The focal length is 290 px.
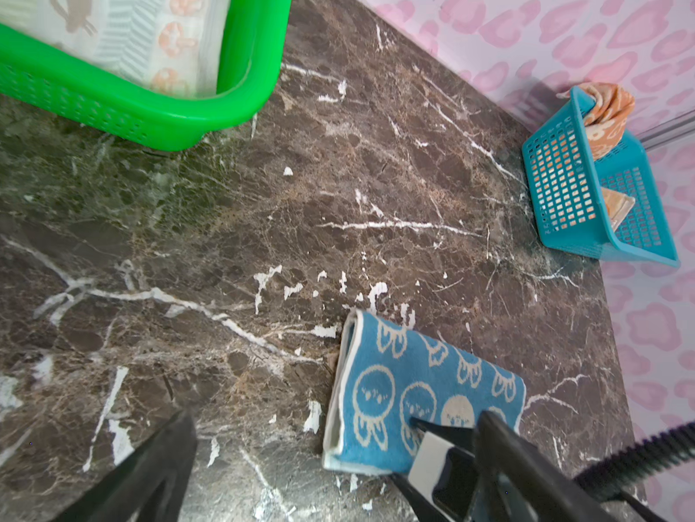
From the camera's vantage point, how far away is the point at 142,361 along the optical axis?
0.628 feet

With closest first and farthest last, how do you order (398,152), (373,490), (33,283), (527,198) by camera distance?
(33,283) → (373,490) → (398,152) → (527,198)

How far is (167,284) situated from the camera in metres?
0.209

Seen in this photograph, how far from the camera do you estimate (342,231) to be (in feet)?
1.010

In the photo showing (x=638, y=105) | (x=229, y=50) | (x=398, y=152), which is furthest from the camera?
(x=638, y=105)

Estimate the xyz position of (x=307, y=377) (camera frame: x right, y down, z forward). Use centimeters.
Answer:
(-3.6, 9.5, 25.4)

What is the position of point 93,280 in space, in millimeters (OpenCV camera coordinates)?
(-170, 12, 186)

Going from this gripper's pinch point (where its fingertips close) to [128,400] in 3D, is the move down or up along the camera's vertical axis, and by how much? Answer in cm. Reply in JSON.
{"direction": "down", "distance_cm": 3.4}

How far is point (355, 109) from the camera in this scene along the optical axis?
1.178ft

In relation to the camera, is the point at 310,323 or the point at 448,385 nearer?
the point at 310,323

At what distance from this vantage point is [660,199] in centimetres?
64.5

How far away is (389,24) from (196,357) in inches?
19.21

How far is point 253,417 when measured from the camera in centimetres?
22.3

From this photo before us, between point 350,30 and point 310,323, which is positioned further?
point 350,30

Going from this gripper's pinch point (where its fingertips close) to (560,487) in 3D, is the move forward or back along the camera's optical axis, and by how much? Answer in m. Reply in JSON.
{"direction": "back", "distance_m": 0.029}

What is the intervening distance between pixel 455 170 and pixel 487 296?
179mm

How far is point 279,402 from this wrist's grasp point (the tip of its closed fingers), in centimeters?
16.1

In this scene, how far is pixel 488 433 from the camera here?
3.50 inches

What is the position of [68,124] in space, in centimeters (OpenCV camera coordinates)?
(-19.8, -9.0, 19.5)

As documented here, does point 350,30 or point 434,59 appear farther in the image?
point 434,59

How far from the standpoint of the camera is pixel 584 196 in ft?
1.554

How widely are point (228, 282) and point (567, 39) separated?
642 millimetres

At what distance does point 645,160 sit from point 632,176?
35 mm

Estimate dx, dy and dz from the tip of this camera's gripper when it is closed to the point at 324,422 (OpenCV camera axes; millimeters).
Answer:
(-14, 80, 159)

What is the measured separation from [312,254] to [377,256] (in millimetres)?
80

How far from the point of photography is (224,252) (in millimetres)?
237

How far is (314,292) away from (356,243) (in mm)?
73
